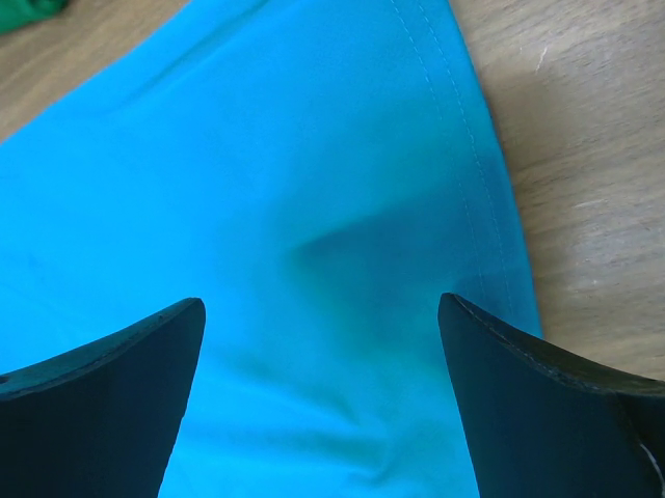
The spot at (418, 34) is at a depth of 13.2 cm.
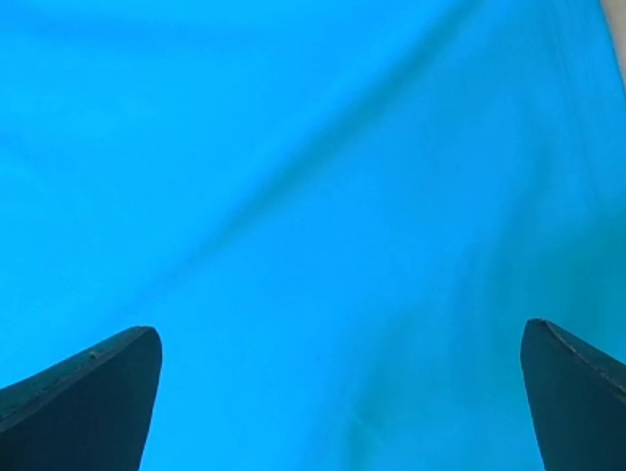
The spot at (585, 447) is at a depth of 10.4 cm.
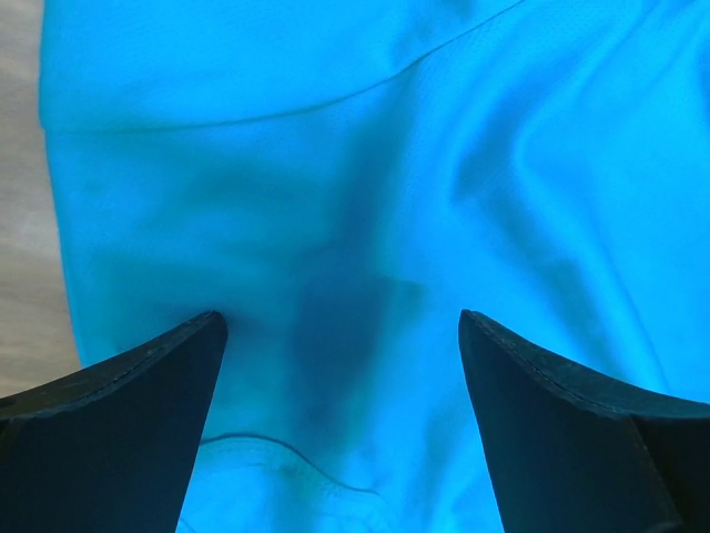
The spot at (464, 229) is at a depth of 15.4 cm.
